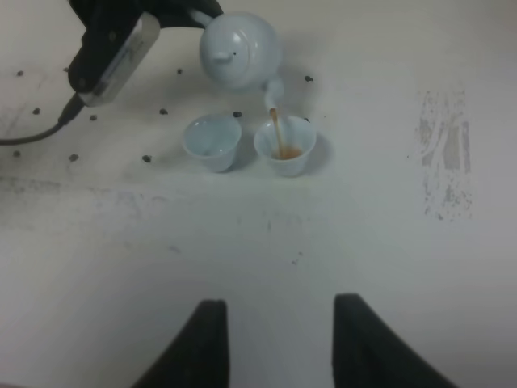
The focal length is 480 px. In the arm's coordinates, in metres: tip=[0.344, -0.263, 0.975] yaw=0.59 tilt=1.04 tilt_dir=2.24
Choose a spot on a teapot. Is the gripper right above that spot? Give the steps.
Teapot: at (240, 50)
Spot straight below the gripper: below the picture
Gap right in the picture ≈ -0.033 m
Gap up in the picture ≈ 0.285 m
Picture right, in the arm's axes = (cos(yaw), sin(yaw)) = (cos(0.59), sin(0.59)) = (0.831, 0.556)
Picture up, in the arm's axes = (-sin(yaw), cos(yaw)) = (-0.556, 0.831)
Move = gap right × picture right + gap up × picture up = -0.033 × (0.831, 0.556) + 0.285 × (-0.556, 0.831) = (-0.186, 0.218) m
Target = tip + move = (0.344, -0.263) + (-0.186, 0.218) = (0.158, -0.045) m
Length of the move = √((-0.186)² + 0.218²) = 0.287 m
Lined up (within 0.02 m)? 0.287 ≥ 0.02, so no
